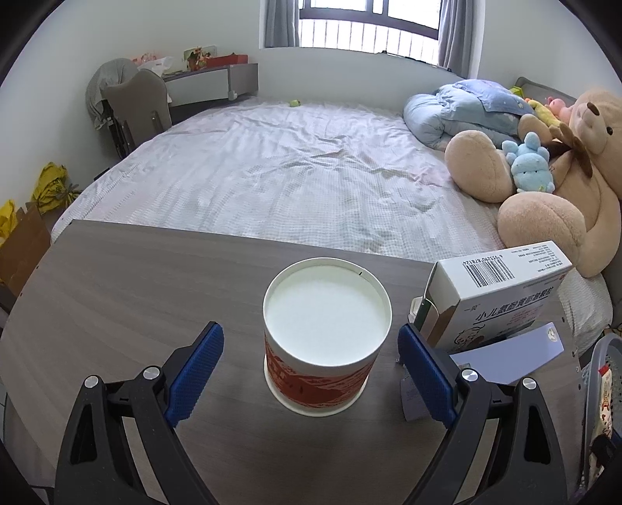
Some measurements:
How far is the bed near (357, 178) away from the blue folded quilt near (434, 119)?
0.560m.
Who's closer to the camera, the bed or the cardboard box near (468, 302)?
The cardboard box.
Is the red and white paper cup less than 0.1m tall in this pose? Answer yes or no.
Yes.
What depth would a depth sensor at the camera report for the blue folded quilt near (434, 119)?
0.728m.
